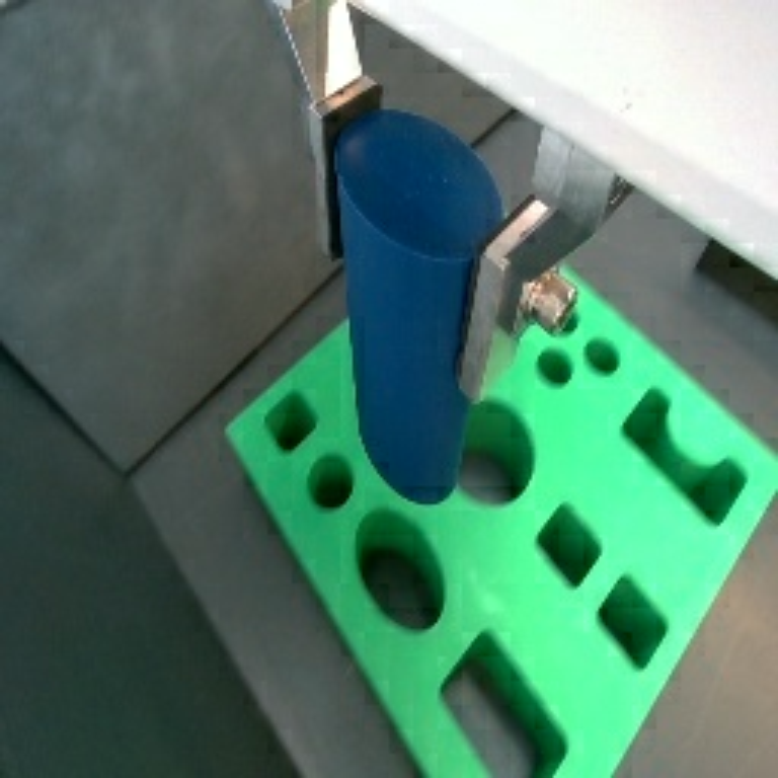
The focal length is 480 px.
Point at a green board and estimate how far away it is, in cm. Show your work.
Location: (630, 499)
Edge pixels: (360, 659), (663, 356)
Size in the image = √((663 - 360)² + (659 - 356)²) = 429 px
Real size ≈ 22.9 cm
Depth = focal length · real size / size in the image = 480 · 22.9 / 429 = 25.6 cm
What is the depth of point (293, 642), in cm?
28.0
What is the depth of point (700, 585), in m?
0.239
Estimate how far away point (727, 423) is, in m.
0.277
